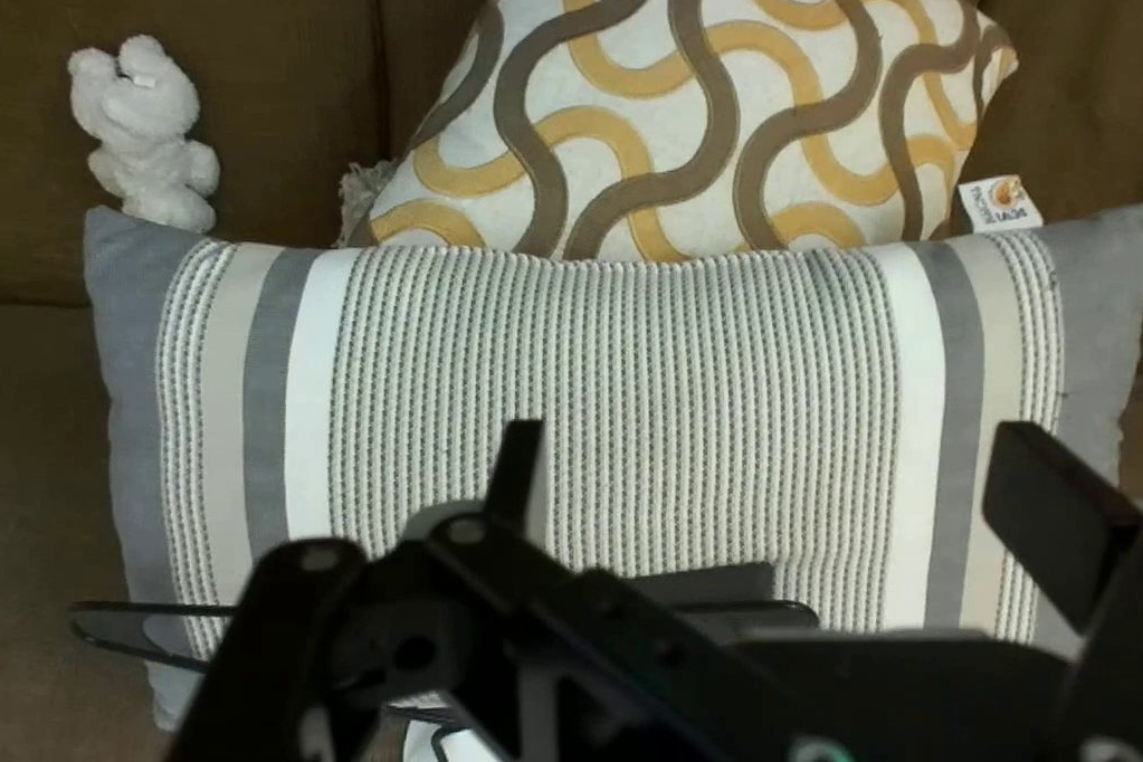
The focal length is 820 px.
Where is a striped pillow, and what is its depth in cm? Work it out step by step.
Location: (772, 389)
Endpoints: (110, 427), (1116, 422)
Size in the image = √((1116 - 110)² + (427 - 422)²) = 1006 px
Actual size ≈ 57.7 cm
Depth = focal length × actual size / size in the image = 820 × 57.7 / 1006 = 47.0 cm
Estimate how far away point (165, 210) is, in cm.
80.1
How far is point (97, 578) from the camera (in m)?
0.76
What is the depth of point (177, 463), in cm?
45.1
